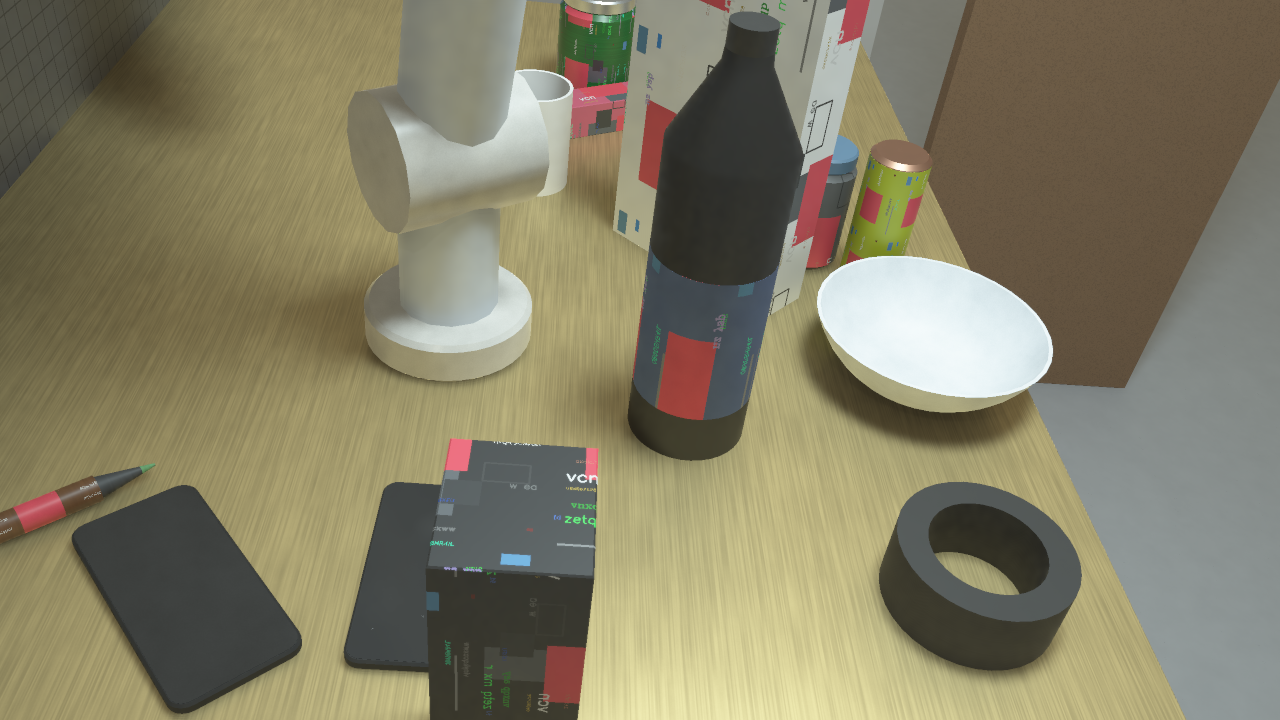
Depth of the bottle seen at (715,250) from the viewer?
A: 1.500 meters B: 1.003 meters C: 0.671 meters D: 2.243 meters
C: 0.671 meters
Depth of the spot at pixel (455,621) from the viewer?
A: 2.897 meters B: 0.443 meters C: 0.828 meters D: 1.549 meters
B: 0.443 meters
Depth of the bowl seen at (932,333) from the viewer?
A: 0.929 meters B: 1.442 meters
A: 0.929 meters
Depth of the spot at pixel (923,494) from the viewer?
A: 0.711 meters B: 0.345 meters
A: 0.711 meters
